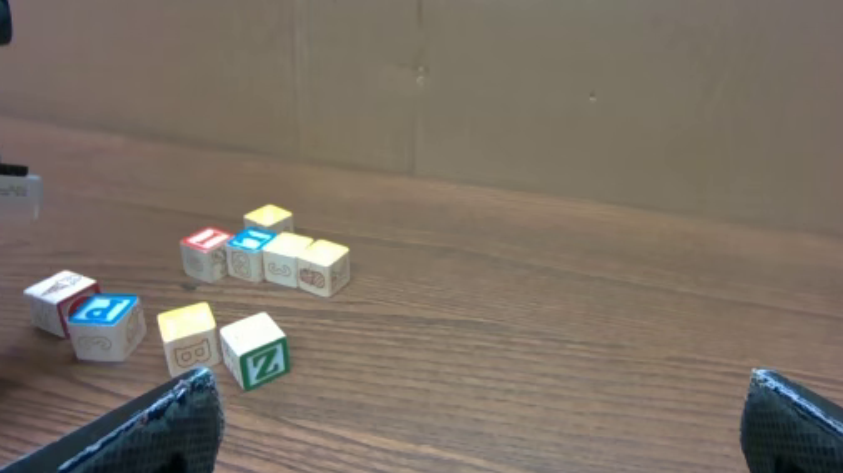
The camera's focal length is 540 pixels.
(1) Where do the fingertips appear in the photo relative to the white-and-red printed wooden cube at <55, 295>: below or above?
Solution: below
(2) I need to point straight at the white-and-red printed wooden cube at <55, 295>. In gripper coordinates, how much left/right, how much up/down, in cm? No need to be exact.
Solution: left 28 centimetres, then down 13 centimetres
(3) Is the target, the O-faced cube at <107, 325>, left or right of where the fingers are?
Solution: left
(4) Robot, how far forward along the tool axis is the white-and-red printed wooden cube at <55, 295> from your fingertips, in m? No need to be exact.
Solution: roughly 0.22 metres
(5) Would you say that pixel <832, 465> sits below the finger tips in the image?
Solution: yes
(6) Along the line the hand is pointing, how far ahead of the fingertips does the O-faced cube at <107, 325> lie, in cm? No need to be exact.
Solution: roughly 19 centimetres
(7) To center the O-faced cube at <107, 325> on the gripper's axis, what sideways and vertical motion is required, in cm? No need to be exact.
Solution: left 23 centimetres, then down 14 centimetres
